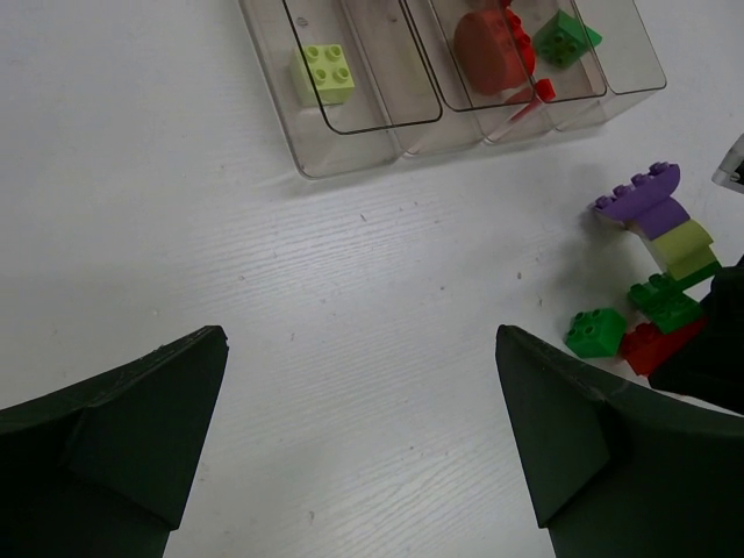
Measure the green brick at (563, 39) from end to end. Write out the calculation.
Real size ≈ 4.1 cm
Edge pixels: (547, 23), (580, 56)
Size in the image = √((580 − 547)² + (56 − 23)²) = 47 px
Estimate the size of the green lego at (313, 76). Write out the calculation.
Real size ≈ 3.8 cm
Edge pixels: (293, 81), (349, 69)
Size in the image = √((349 − 293)² + (81 − 69)²) = 57 px
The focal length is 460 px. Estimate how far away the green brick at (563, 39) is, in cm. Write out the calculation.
Distance from the camera = focal length × real size ÷ size in the image = 460 × 4.1 ÷ 47 = 40.1 cm
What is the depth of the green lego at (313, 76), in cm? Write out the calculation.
Distance from the camera = focal length × real size ÷ size in the image = 460 × 3.8 ÷ 57 = 30.7 cm
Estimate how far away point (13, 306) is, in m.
0.218
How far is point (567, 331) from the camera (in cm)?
35.5
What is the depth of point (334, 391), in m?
0.272
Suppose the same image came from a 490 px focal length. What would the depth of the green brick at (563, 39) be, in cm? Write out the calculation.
Distance from the camera = focal length × real size ÷ size in the image = 490 × 4.1 ÷ 47 = 42.7 cm
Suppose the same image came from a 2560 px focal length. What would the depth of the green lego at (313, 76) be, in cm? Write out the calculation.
Distance from the camera = focal length × real size ÷ size in the image = 2560 × 3.8 ÷ 57 = 170.7 cm
